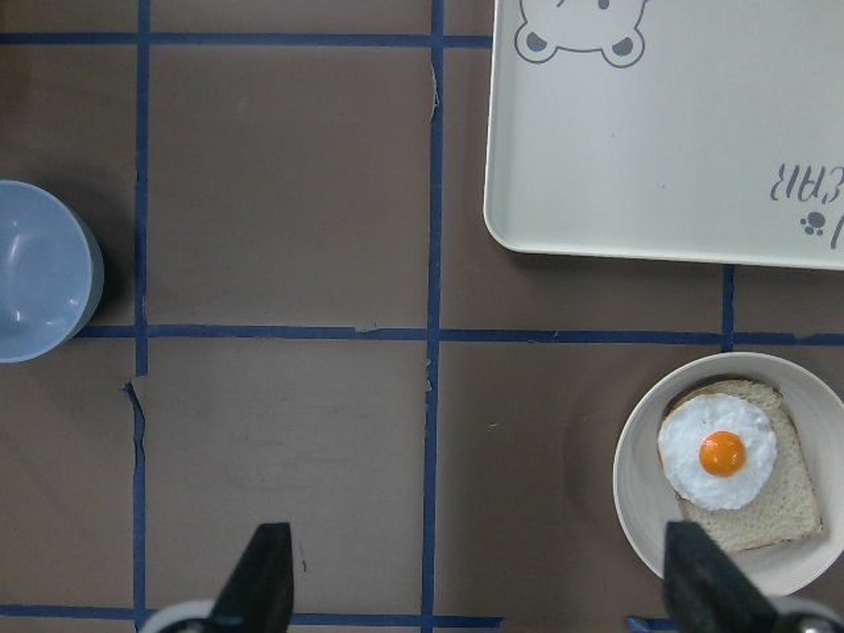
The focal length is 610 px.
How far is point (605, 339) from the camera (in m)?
0.502
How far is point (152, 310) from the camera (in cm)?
50.4
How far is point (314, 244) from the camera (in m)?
0.502
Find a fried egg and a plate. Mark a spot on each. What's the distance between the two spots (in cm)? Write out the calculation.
Fried egg: pixel (716, 441), depth ≈ 47.1 cm
Plate: pixel (783, 567), depth ≈ 48.6 cm
Gap across the image ≈ 12.1 cm
Depth gap = 48.6 − 47.1 = 1.5 cm
Straight-line distance = √(gap across the image² + depth gap²) = √(12.1² + 1.5²) = 12.2 cm
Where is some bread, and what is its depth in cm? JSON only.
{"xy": [783, 513], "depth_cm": 48.2}
